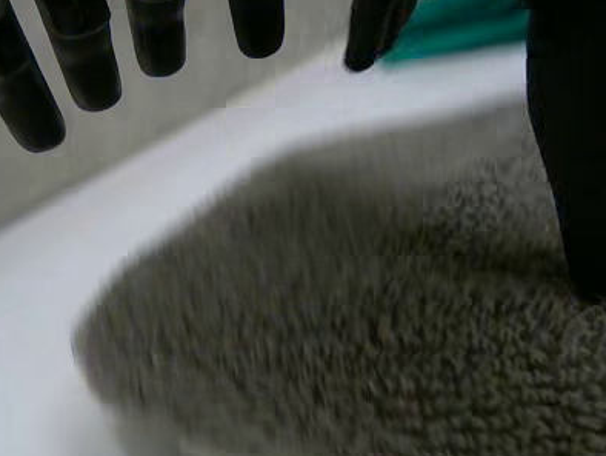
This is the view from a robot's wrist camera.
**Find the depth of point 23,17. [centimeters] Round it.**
~61cm

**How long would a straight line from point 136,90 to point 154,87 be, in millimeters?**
~24mm

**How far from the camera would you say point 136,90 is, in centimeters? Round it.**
~69cm

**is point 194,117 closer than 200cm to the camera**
yep

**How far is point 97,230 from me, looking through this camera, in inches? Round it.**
~18in

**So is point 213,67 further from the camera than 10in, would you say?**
yep

